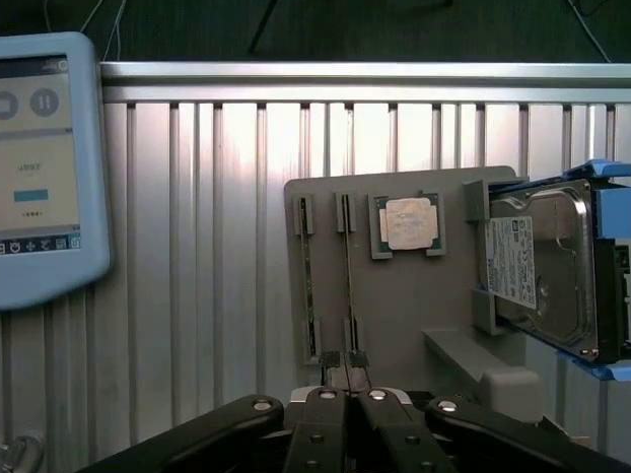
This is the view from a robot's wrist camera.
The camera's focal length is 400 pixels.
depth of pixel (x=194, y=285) 36.5 cm
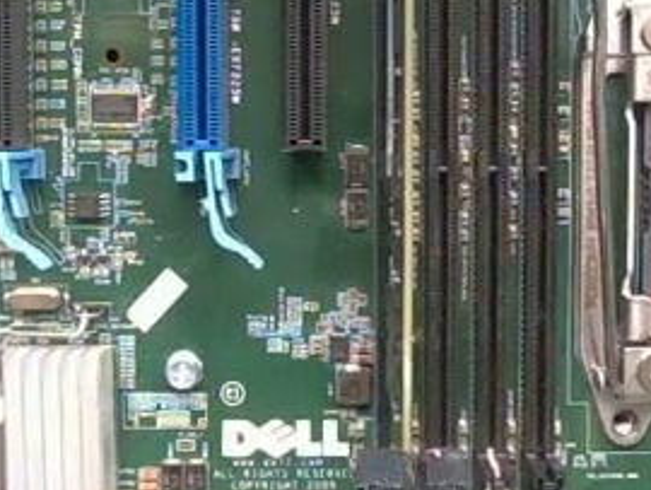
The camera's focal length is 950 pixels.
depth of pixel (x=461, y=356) 20.3 cm
